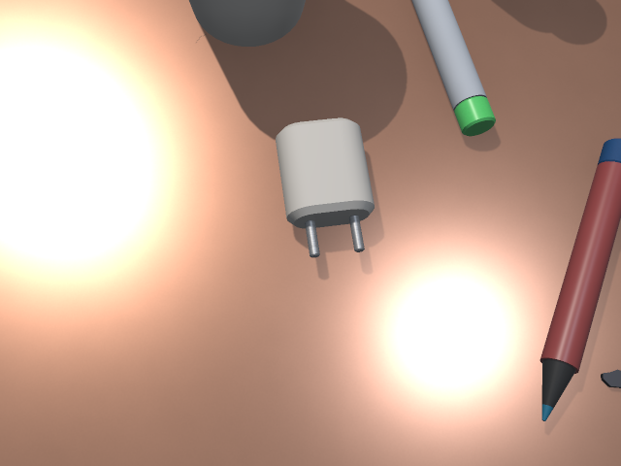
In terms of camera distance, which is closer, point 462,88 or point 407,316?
point 407,316

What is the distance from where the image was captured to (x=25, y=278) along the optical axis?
32.8 centimetres

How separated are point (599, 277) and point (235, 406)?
159mm

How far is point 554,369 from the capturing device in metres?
0.311

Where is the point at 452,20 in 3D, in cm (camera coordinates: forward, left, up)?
(36.5, -6.7, 9.9)

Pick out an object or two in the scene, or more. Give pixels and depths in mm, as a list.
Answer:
- charger [324, 178]: 325 mm

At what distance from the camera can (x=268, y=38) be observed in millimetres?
368

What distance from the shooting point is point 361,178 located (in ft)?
1.077

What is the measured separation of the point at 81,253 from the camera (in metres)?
0.333

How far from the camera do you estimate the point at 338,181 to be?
325 millimetres

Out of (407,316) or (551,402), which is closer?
(551,402)

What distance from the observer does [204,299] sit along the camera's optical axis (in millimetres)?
328

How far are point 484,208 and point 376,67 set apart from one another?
8.5 centimetres

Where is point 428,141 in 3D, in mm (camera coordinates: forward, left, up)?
(359, -54, 42)

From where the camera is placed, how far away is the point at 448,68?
357mm

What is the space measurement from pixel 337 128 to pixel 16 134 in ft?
0.477

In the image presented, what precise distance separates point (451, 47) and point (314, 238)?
11.3 centimetres

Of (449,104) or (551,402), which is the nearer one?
(551,402)
